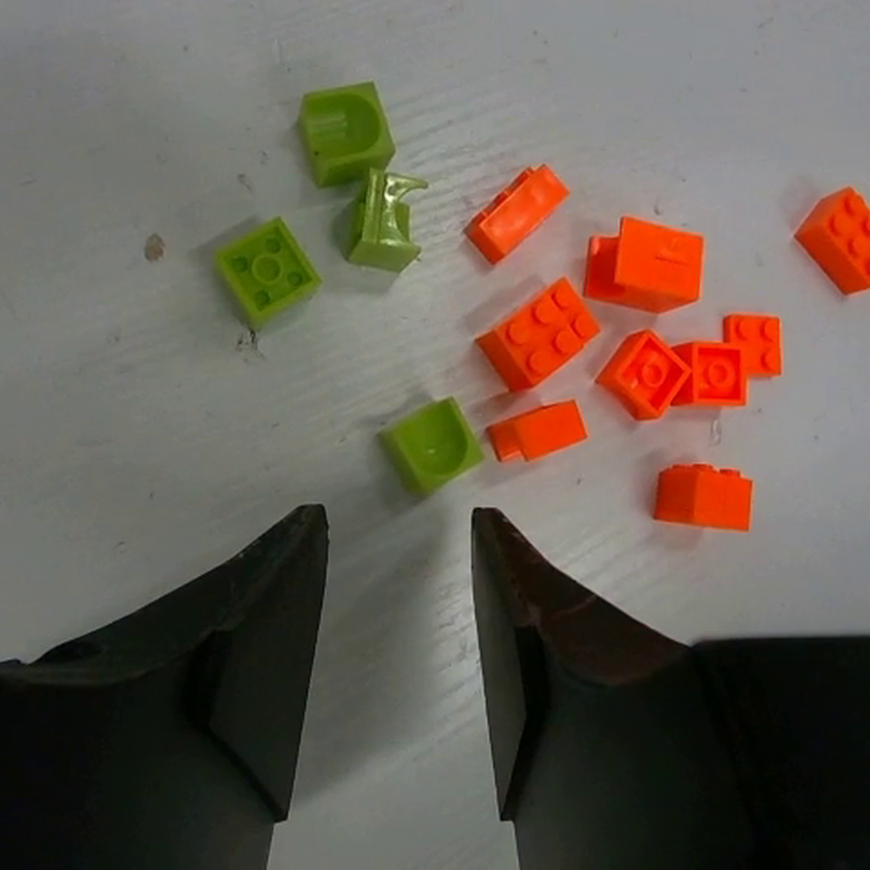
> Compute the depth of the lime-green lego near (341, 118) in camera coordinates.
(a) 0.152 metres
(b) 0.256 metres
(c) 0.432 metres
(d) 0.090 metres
a
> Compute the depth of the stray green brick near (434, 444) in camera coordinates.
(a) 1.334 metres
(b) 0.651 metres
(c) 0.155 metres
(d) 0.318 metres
c
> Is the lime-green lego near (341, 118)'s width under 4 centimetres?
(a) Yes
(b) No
a
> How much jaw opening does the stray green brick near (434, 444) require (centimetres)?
1.8 centimetres
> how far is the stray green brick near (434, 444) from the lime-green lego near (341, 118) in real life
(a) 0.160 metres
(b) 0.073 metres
b
